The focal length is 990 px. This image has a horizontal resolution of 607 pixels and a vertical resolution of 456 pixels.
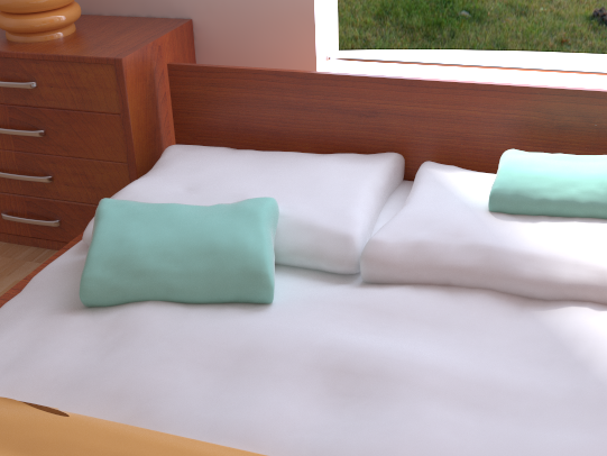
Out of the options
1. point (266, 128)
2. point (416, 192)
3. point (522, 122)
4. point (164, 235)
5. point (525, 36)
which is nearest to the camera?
point (164, 235)

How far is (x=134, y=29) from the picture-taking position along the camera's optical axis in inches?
115

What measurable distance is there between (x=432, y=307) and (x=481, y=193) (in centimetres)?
41

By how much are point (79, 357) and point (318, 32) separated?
1.36 meters

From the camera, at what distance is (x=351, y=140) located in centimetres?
268

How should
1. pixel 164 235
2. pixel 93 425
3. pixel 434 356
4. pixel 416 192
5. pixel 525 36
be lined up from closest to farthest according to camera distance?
pixel 93 425 < pixel 434 356 < pixel 164 235 < pixel 416 192 < pixel 525 36

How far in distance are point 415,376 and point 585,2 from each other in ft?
10.7

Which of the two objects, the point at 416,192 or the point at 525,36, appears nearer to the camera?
the point at 416,192

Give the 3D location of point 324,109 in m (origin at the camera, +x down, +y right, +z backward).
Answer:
(-0.31, 0.06, -2.67)

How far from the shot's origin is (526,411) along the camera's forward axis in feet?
5.63

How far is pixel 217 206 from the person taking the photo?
222 centimetres

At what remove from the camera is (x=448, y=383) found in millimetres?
1780

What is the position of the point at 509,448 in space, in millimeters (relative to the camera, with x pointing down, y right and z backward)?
(356, 333, -1615)

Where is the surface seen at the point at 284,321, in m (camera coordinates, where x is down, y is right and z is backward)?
(0.19, -0.04, -1.97)

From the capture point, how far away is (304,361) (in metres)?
1.84

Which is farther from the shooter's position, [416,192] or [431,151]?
[431,151]

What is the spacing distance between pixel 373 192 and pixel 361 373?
2.29ft

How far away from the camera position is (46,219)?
2989 millimetres

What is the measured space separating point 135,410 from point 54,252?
1.37m

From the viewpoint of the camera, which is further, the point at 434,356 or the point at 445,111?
the point at 445,111

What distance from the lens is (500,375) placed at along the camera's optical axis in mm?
1809

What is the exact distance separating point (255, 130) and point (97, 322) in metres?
0.94

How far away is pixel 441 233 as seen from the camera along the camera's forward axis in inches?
83.7
